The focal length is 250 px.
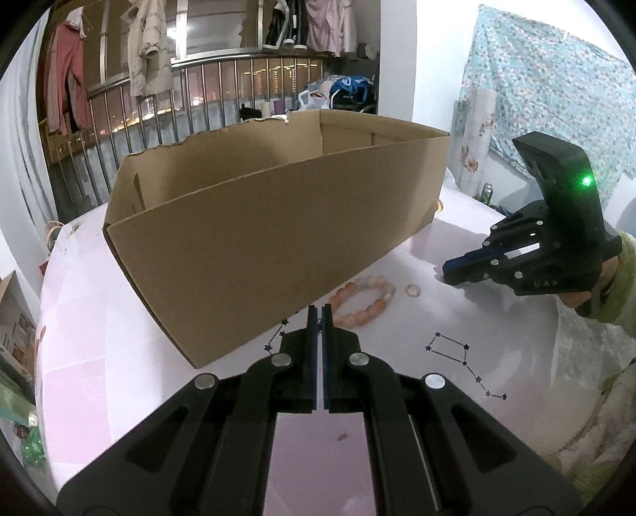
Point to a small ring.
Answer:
(412, 290)

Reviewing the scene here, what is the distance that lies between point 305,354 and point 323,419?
2.71 inches

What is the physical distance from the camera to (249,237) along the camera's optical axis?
11.4 centimetres

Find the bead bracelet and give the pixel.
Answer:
[364, 302]

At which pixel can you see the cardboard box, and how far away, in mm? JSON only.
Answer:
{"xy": [258, 238], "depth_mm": 119}

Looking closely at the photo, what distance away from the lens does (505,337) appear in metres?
0.150

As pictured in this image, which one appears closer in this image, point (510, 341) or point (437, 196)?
point (510, 341)

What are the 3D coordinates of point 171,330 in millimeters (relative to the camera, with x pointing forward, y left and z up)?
(108, 79, -41)

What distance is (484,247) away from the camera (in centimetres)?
18.6

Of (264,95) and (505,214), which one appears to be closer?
(505,214)

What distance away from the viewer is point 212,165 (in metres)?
0.282

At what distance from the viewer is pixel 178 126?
169.5 centimetres

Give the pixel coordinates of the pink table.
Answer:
[119, 357]

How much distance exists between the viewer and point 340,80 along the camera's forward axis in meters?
1.431

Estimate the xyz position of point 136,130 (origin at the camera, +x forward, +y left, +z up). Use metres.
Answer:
(1.463, 1.591, 1.072)

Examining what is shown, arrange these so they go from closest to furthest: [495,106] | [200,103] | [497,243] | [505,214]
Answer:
[497,243]
[495,106]
[505,214]
[200,103]

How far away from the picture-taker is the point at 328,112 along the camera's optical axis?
33.6 cm

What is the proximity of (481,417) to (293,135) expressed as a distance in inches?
14.99

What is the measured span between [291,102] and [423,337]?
2557 mm

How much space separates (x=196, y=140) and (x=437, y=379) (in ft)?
1.054

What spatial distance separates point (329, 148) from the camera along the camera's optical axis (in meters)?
0.374
